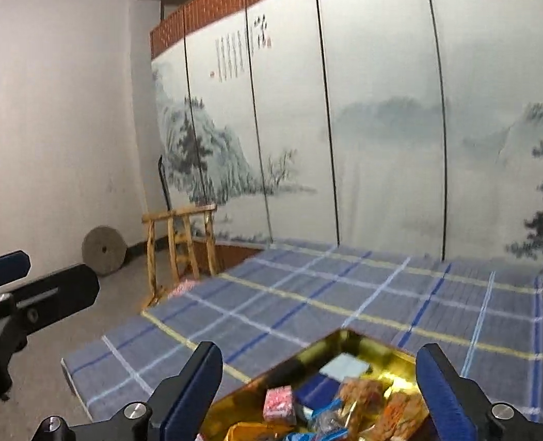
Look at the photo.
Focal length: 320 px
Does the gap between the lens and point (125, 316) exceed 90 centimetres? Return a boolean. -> true
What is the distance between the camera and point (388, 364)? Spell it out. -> thirty-five centimetres
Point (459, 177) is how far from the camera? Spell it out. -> one hundred one centimetres
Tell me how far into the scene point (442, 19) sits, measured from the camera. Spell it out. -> eighty-eight centimetres
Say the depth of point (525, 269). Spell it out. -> eighty-eight centimetres
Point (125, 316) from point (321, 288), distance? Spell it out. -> one hundred eighty-eight centimetres
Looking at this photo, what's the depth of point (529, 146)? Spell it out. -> seventy-nine centimetres
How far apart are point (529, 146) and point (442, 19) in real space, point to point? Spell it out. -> fifty-six centimetres
